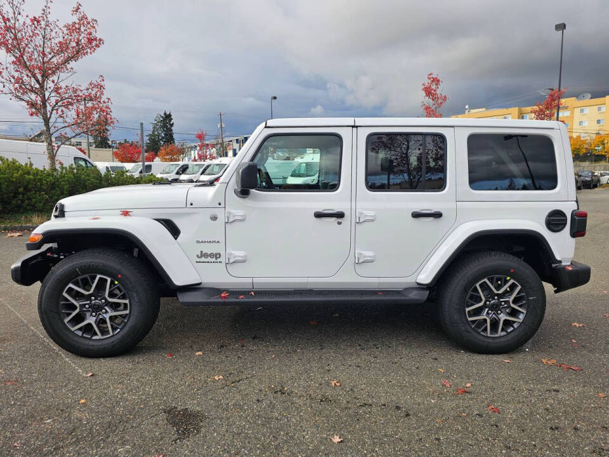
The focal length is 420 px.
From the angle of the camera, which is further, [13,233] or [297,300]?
[13,233]

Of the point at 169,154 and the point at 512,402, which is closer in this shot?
the point at 512,402

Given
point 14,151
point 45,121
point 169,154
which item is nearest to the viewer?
point 45,121

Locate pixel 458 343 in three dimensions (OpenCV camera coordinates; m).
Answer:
(1.32, 0.98, 3.62)

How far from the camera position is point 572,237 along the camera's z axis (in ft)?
11.8

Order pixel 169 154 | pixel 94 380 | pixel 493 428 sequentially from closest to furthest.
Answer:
pixel 493 428, pixel 94 380, pixel 169 154

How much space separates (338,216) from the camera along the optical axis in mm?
3479

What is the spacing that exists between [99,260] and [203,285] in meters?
0.84

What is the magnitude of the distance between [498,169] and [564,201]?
0.62 metres

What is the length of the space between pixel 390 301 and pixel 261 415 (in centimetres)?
140

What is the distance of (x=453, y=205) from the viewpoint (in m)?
3.55

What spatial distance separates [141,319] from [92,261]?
2.00ft

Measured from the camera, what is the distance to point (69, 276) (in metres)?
3.38

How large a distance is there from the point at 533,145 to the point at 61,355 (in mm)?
4420

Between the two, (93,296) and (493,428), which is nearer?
(493,428)

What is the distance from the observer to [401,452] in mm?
2381

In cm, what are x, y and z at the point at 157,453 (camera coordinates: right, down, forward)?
(-82, 125, 235)

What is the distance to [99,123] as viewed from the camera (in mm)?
13344

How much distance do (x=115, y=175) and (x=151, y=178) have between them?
2671 millimetres

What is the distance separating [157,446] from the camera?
2.41 meters

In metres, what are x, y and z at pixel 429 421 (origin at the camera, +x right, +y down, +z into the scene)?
(0.79, 1.22, 2.68)

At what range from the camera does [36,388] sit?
3023mm

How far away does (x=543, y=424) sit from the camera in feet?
8.69
